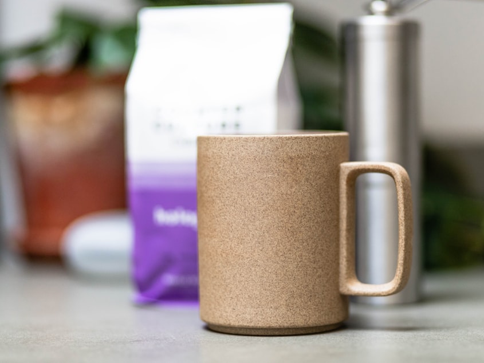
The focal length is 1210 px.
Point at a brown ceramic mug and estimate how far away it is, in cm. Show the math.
Pixel: (284, 232)
Edges: (266, 334), (302, 133)
Apparent size = sqrt((302 - 266)^2 + (334 - 133)^2) = 204 px
Real size ≈ 11.4 cm
Distance from the camera = focal length * real size / apparent size = 1210 * 11.4 / 204 = 67.6 cm
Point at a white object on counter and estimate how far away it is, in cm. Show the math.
Pixel: (99, 244)
Edges: (62, 253), (132, 237)
Apparent size = sqrt((132 - 62)^2 + (253 - 237)^2) = 72 px
Real size ≈ 5.3 cm
Distance from the camera = focal length * real size / apparent size = 1210 * 5.3 / 72 = 89.1 cm
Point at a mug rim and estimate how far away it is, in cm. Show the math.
Pixel: (280, 134)
Edges: (197, 136), (347, 131)
Apparent size = sqrt((347 - 197)^2 + (136 - 131)^2) = 150 px
Real size ≈ 8.6 cm
Distance from the camera = focal length * real size / apparent size = 1210 * 8.6 / 150 = 69.4 cm
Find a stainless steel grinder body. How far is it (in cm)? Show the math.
Pixel: (383, 140)
Edges: (378, 16), (388, 303)
Apparent size = sqrt((388 - 378)^2 + (303 - 16)^2) = 287 px
Real size ≈ 18.3 cm
Distance from the camera = focal length * real size / apparent size = 1210 * 18.3 / 287 = 77.2 cm
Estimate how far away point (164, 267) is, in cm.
77.9
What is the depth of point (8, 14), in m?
1.069
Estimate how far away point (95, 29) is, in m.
0.956
